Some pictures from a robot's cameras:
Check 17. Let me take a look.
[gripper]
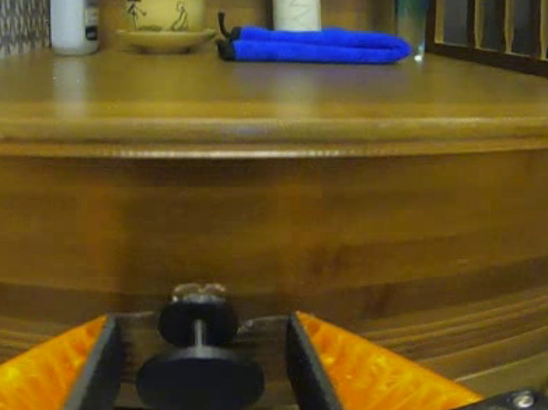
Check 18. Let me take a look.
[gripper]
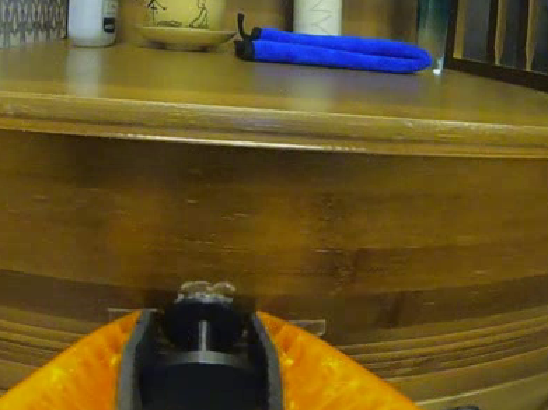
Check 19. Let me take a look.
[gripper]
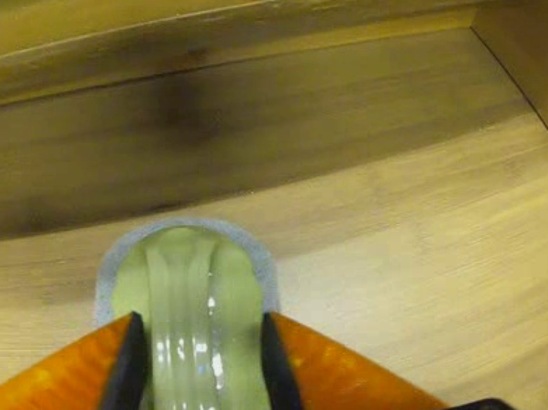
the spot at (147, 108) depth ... 23.8 centimetres.
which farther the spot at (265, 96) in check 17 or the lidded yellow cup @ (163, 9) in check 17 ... The lidded yellow cup @ (163, 9) in check 17.
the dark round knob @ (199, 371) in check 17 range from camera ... 12.3 centimetres.
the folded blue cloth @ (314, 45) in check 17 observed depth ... 30.3 centimetres.
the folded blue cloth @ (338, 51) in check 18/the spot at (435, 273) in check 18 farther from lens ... The folded blue cloth @ (338, 51) in check 18.
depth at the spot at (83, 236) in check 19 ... 20.1 centimetres.
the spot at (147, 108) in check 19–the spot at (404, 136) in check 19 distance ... 14.1 centimetres.
